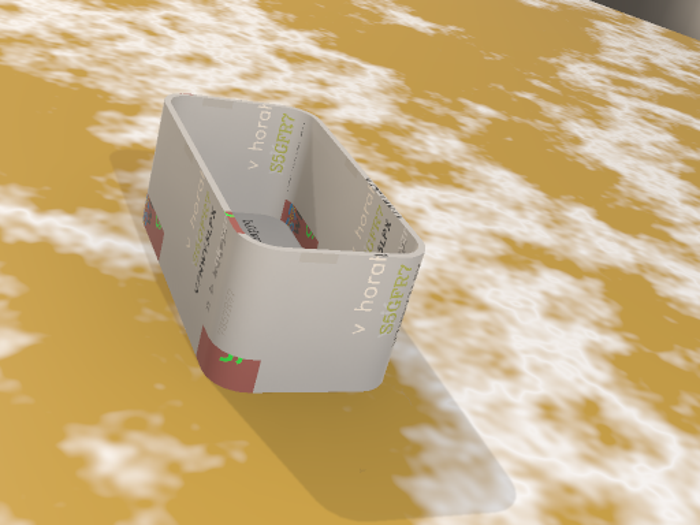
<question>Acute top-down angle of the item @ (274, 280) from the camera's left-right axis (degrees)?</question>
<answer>approx. 69°</answer>
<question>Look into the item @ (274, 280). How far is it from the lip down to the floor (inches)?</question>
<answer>approx. 1.3 inches</answer>
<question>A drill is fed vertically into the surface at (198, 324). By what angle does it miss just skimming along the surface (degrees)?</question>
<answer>approx. 0°</answer>
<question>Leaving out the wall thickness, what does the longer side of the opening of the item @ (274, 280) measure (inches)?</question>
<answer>approx. 3.3 inches</answer>
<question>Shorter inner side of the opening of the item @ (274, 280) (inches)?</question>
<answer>approx. 1.6 inches</answer>
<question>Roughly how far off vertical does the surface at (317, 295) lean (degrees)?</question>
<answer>approx. 0°</answer>
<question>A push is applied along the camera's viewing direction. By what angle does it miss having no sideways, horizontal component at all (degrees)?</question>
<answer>approx. 64°</answer>
